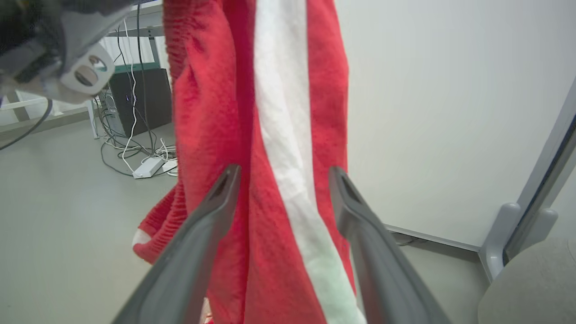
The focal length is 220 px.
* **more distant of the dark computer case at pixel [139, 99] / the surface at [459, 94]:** the dark computer case at pixel [139, 99]
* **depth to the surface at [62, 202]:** 94.1 centimeters
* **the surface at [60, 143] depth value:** 157.5 centimeters
